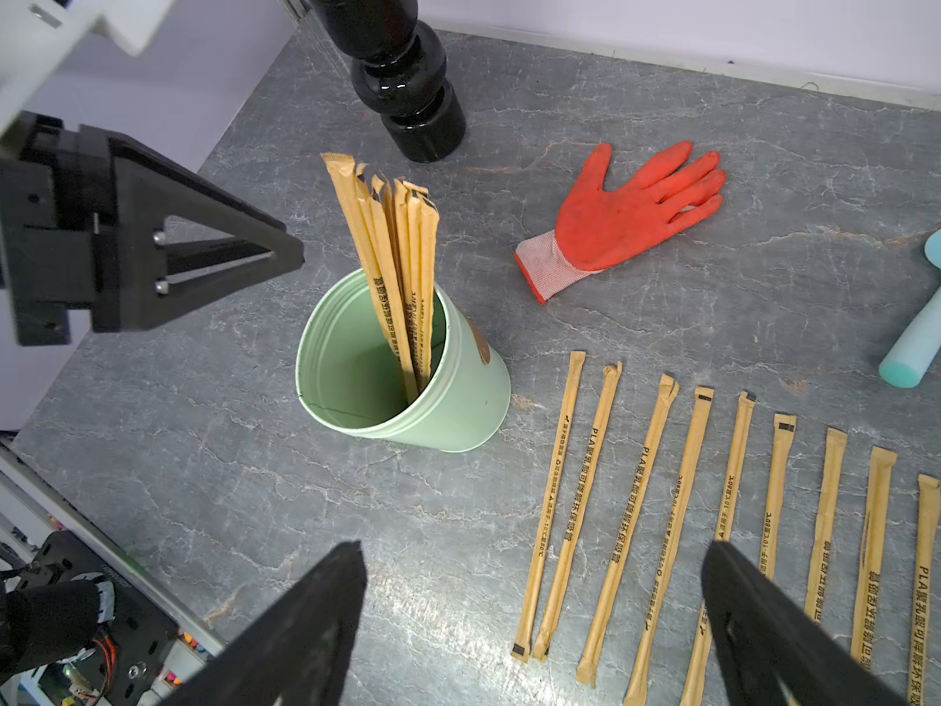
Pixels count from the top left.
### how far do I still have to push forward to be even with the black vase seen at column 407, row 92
399 mm.

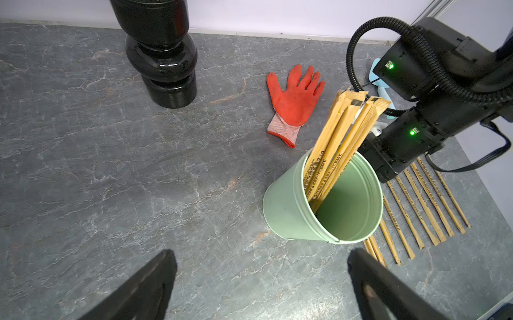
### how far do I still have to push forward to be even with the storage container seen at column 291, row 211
101 mm.

